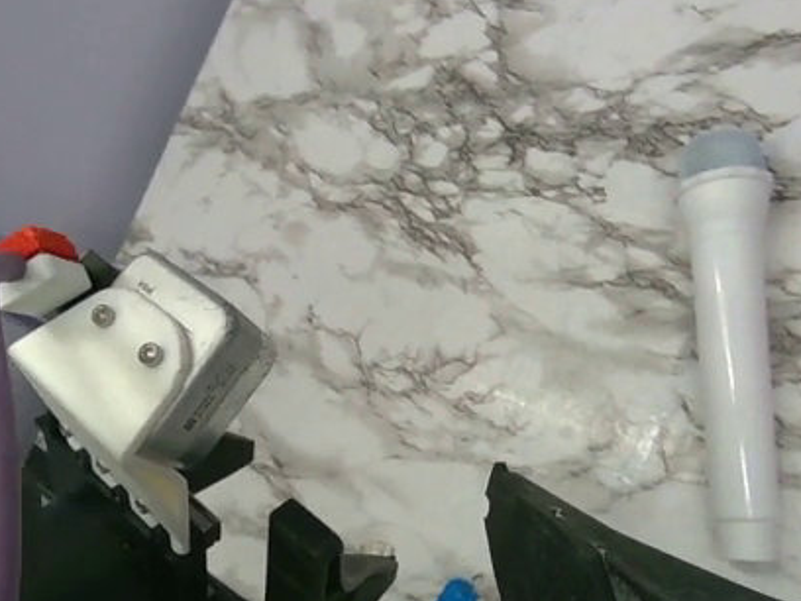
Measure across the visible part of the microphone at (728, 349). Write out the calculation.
Actual size ≈ 23.0 cm
Edges: (724, 128), (732, 560)
Size in the image = √((732 - 724)² + (560 - 128)²) = 432 px
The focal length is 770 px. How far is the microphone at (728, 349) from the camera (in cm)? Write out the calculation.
Depth = focal length × actual size / size in the image = 770 × 23.0 / 432 = 41.0 cm
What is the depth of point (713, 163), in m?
0.411
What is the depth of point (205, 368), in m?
0.183
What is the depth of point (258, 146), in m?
0.678
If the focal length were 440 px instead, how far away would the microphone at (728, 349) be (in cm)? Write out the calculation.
Depth = focal length × actual size / size in the image = 440 × 23.0 / 432 = 23.4 cm
